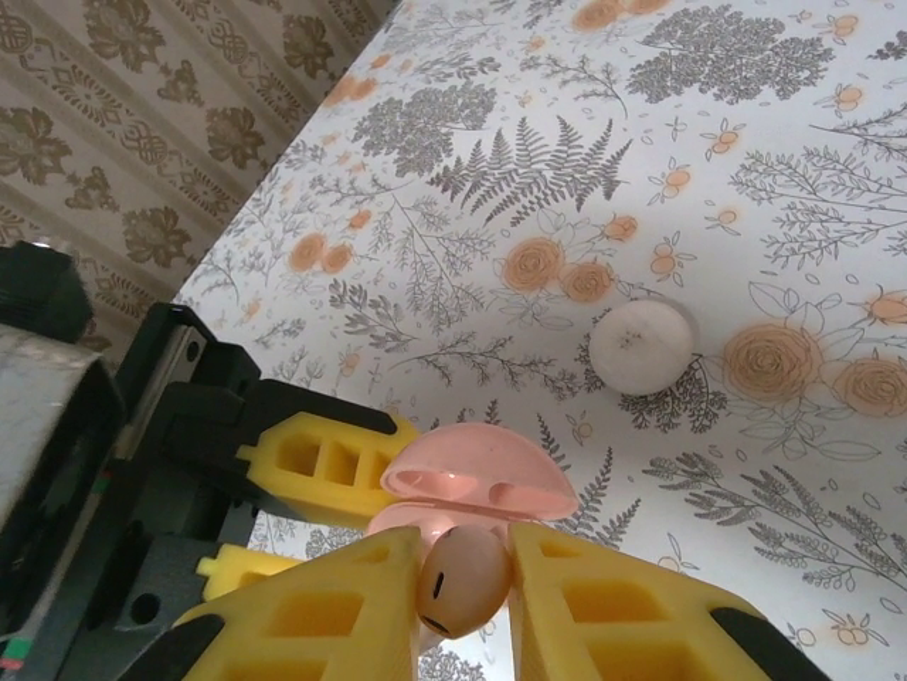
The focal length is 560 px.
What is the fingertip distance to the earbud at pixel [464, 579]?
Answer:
1.3 cm, roughly.
